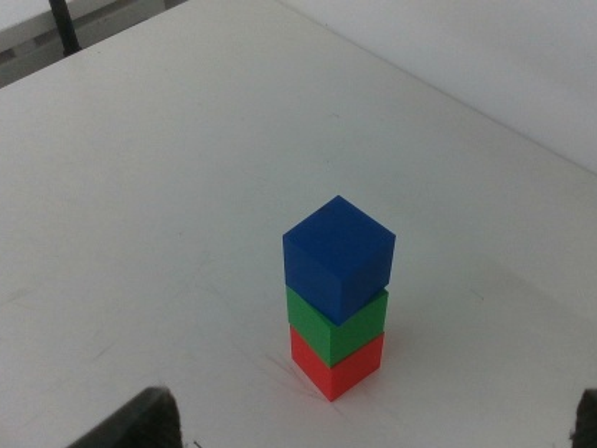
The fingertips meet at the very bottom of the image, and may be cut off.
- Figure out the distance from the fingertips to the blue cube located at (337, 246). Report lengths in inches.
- Looks like 10.7 in.
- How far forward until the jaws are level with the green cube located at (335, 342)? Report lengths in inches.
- Estimated 11.2 in.
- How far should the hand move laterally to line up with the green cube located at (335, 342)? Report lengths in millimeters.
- 15 mm to the left, more or less.
